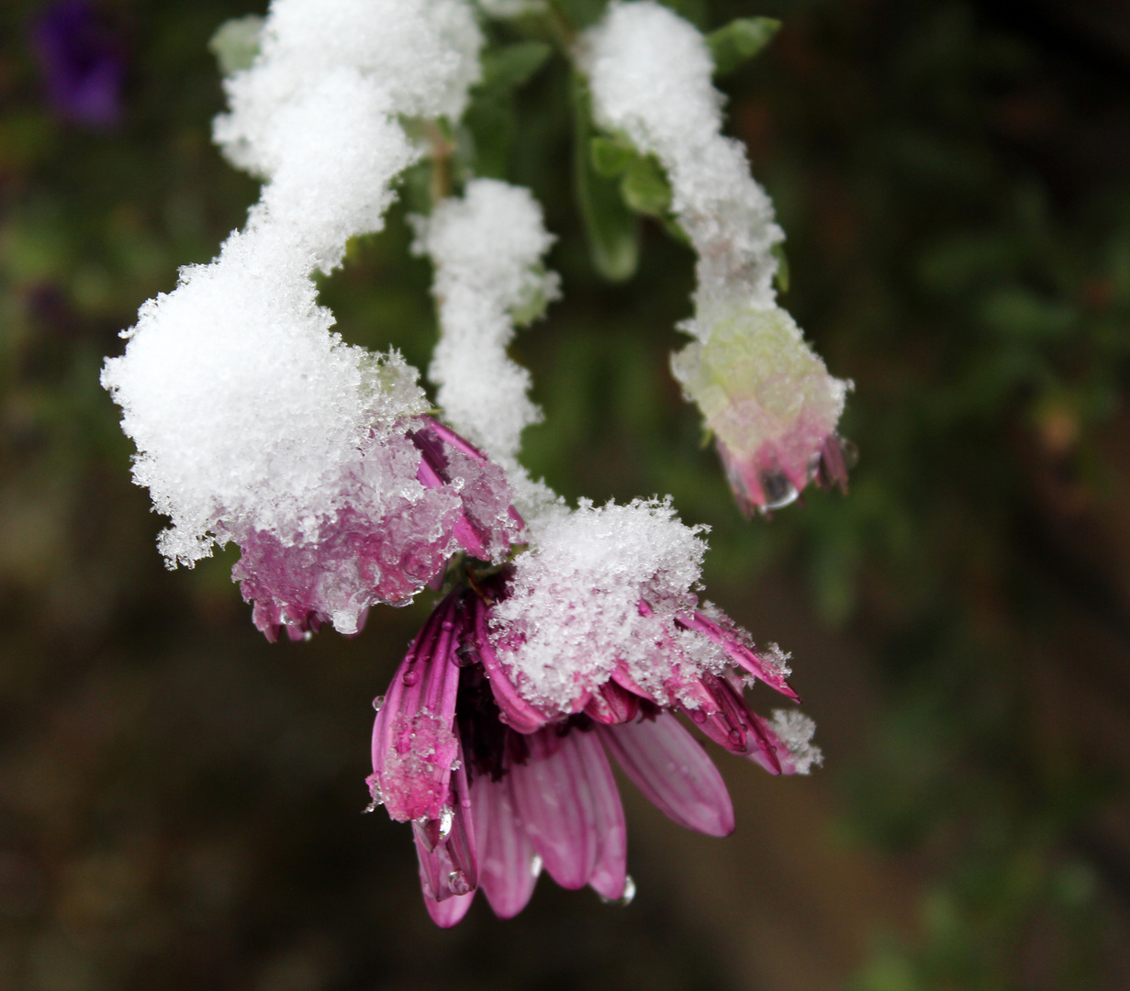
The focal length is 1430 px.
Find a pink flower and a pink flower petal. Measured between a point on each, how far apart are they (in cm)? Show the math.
Pink flower: pixel (555, 764), depth ≈ 11.4 cm
Pink flower petal: pixel (420, 723), depth ≈ 9.7 cm
Offset in the image plane ≈ 1.1 cm
Depth offset = 11.4 - 9.7 = 1.7 cm
Distance = sqrt(offset in the image plane^2 + depth offset^2) = sqrt(1.1^2 + 1.7^2) = 2.0 cm
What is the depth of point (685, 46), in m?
0.13
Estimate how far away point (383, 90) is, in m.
0.12
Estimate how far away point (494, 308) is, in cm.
12.3
